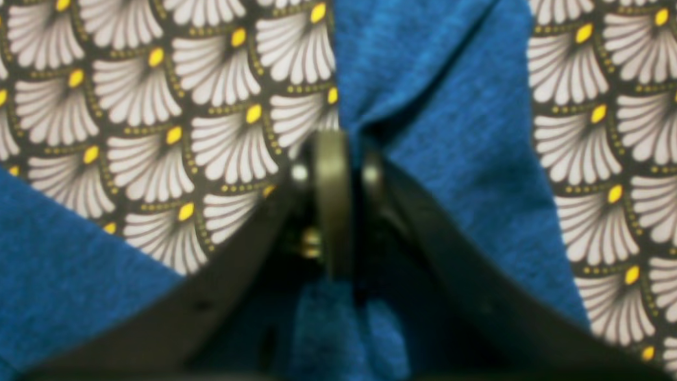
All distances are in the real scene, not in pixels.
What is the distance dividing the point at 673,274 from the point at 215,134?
0.508ft

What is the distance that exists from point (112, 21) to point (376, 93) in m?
0.094

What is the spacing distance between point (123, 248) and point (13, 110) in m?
0.064

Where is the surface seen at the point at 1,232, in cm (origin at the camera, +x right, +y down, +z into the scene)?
(-11.0, 1.4, 11.9)

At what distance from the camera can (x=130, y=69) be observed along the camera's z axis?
122mm

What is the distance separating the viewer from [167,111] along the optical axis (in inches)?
4.76

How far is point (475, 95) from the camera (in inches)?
4.40

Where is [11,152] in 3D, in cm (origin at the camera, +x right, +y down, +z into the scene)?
(-11.2, -1.3, 12.4)

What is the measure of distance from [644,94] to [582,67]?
0.071 ft

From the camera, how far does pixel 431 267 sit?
0.067m

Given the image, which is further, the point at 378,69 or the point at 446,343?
the point at 378,69

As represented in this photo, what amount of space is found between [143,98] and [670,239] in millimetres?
179

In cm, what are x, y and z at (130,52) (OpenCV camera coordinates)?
(-7.0, -4.7, 12.2)

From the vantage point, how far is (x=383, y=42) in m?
0.114

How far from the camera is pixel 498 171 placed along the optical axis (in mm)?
111

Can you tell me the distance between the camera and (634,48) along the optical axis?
0.359 feet

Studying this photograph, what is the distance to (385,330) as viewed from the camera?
105 mm

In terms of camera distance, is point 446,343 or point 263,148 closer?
point 446,343

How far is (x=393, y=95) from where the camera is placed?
11.1cm

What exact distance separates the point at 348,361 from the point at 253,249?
0.055 meters

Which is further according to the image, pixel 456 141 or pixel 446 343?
pixel 456 141
